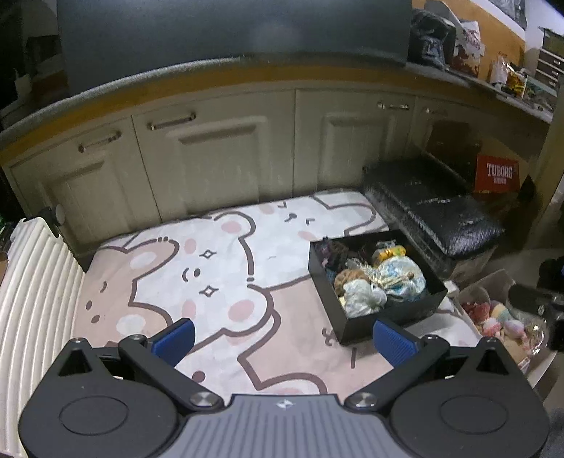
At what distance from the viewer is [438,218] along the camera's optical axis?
0.53 metres

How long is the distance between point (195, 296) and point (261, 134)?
0.37 m

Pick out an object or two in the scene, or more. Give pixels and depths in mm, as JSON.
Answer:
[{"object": "mat", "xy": [219, 269], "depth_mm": 518}]

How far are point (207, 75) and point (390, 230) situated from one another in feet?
1.53

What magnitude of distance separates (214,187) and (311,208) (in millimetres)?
244

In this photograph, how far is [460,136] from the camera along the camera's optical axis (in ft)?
2.37

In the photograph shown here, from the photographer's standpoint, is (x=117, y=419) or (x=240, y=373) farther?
(x=240, y=373)

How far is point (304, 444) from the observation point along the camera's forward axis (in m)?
0.04

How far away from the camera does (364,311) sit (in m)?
0.36

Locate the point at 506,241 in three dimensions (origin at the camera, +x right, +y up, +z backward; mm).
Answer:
(937, -22, -841)

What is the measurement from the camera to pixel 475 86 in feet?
1.91

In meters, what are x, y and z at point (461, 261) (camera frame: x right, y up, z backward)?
(0.368, -0.057, -0.463)

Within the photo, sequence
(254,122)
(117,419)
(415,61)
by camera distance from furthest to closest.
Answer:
(415,61) → (254,122) → (117,419)

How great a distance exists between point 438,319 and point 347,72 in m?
0.54

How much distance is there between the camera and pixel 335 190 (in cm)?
73.5

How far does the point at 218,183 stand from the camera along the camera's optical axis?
631 millimetres

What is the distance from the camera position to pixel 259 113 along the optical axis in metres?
0.55
